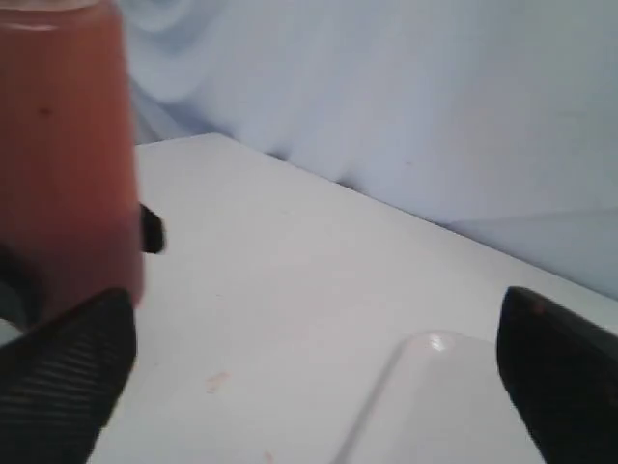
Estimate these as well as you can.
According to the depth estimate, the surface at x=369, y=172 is 0.635 meters from the camera.
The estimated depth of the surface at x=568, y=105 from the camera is 0.403 meters.
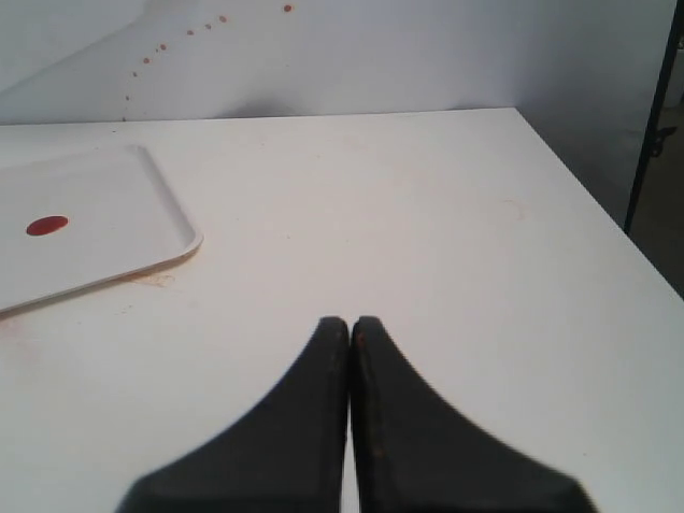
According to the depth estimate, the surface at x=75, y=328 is 0.387 meters from the camera.
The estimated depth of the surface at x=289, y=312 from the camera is 0.398 meters.
